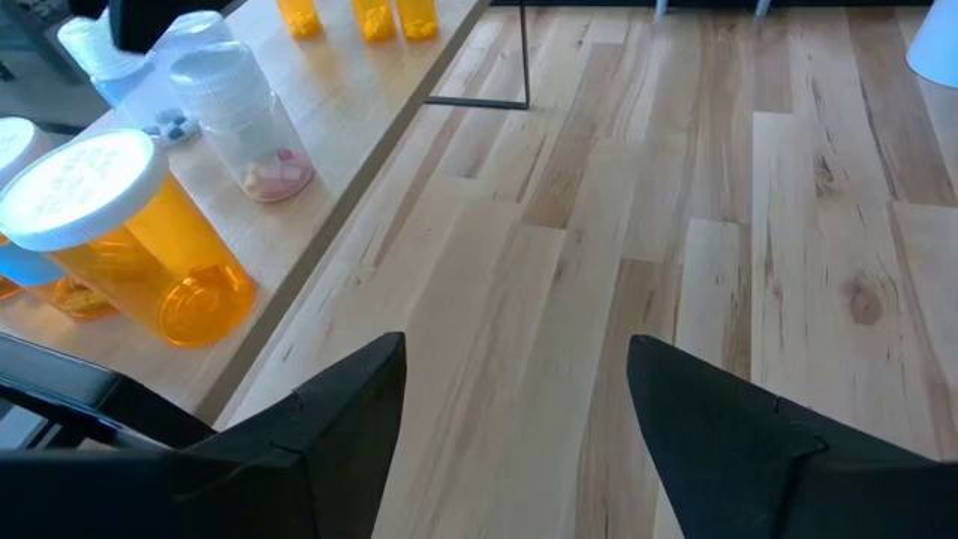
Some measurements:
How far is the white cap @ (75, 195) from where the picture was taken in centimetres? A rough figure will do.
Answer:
13 cm.
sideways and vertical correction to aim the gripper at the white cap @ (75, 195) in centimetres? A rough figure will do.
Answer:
Left 12 cm, then up 3 cm.
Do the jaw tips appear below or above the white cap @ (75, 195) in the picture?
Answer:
Below.
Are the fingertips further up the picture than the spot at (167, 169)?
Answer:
No.
